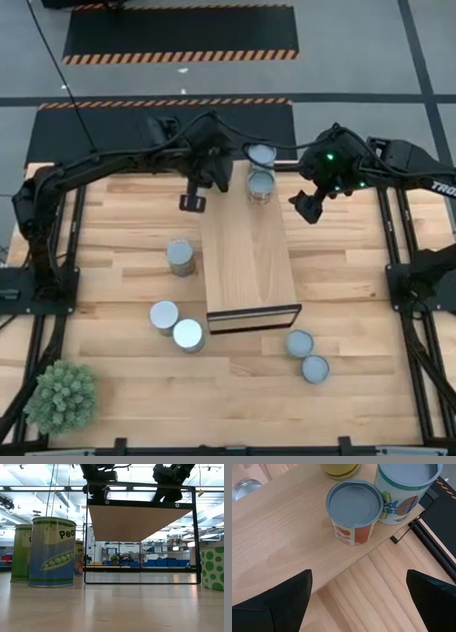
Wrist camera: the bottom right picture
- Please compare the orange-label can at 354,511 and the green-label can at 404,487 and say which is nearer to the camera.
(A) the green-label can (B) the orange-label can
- (A)
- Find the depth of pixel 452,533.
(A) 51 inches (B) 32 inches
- (A)
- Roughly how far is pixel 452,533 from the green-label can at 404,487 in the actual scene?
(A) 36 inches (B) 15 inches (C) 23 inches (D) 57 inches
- (D)
